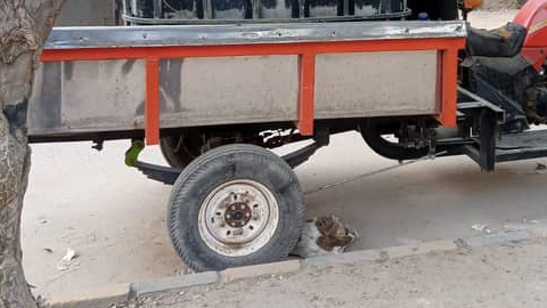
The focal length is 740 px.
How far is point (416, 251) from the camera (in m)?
3.52
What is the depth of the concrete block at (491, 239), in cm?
361.8
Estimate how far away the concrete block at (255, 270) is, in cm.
330.3
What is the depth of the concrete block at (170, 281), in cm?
319.1
